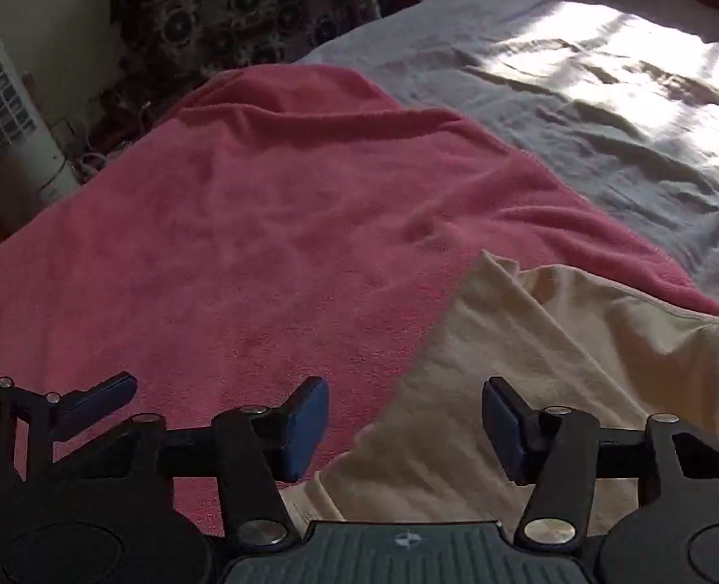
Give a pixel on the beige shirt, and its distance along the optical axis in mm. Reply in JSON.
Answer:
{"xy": [517, 339], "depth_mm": 202}

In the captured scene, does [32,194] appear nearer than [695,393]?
No

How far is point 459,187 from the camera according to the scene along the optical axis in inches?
11.74

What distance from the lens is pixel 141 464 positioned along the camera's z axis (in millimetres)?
75

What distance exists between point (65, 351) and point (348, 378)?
0.192 m

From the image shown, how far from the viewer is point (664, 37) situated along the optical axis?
38.9cm

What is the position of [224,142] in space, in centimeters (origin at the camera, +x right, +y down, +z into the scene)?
(-11.1, -12.0, 37.6)

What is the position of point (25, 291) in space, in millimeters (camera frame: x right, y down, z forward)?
(-260, 2, 317)

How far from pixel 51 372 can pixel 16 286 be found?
4.38 inches

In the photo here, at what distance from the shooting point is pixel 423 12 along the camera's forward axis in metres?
0.501

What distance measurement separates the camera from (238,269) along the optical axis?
295 mm

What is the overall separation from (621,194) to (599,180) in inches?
0.72

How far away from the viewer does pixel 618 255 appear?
237 mm

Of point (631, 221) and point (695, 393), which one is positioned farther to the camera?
point (631, 221)

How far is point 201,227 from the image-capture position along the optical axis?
32.8cm

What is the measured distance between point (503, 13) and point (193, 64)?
954mm

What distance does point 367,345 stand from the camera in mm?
242

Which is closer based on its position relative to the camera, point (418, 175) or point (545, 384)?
point (545, 384)
